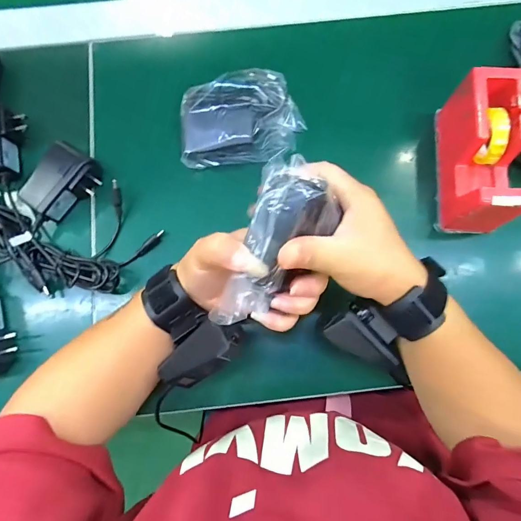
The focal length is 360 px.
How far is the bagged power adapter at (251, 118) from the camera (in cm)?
36.0
